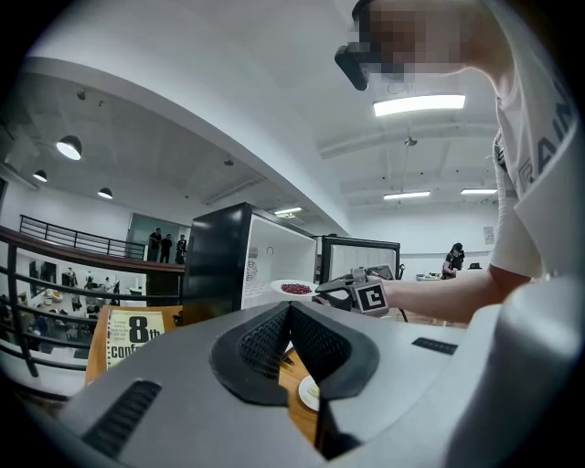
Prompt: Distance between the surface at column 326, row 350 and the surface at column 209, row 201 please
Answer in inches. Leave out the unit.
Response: 218.2

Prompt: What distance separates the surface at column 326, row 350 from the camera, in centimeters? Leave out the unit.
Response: 6.4

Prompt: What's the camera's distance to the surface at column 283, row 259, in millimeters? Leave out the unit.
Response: 665

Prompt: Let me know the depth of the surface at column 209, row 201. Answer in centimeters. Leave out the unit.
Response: 459.7

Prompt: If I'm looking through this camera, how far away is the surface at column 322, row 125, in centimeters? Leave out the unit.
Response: 224.8

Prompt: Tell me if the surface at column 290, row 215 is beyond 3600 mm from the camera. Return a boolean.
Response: True

